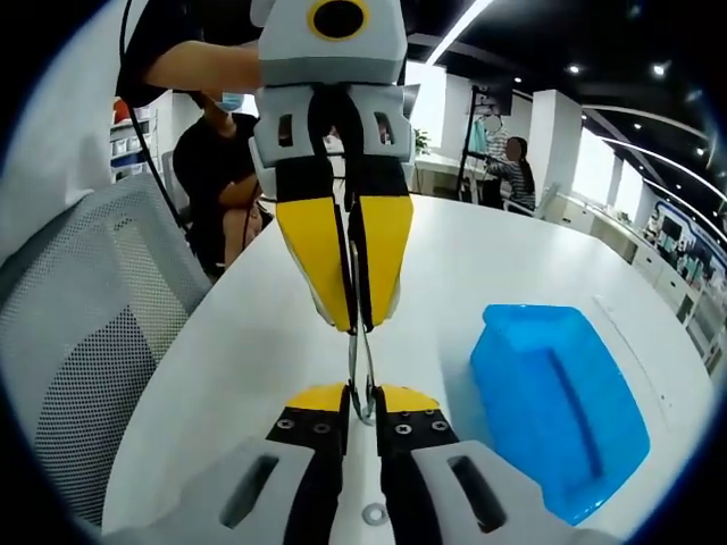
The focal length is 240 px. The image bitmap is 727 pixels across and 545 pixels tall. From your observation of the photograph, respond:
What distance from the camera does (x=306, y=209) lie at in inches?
3.06

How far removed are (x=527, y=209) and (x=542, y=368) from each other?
1.956 meters

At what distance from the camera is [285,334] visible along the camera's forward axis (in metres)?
0.192

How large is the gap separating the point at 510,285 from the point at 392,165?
27.3 centimetres

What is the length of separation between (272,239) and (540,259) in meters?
0.476

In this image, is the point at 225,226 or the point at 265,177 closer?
the point at 265,177

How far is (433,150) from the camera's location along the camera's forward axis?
3.669 m

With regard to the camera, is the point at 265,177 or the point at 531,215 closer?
the point at 265,177

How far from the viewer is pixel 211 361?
0.509 feet

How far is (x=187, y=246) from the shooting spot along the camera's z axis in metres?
0.215

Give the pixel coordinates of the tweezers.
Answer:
(361,346)

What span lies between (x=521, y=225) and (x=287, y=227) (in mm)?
661

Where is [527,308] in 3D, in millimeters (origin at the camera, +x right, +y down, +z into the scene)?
(130, 25, 159)

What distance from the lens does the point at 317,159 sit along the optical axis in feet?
0.279

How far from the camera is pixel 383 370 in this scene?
0.559ft

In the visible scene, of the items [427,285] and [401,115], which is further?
[427,285]

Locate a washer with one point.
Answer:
[374, 513]

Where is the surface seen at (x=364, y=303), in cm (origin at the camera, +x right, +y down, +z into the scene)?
(0.0, 0.9, 8.1)

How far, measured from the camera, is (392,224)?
83 mm

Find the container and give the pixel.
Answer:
(557,392)
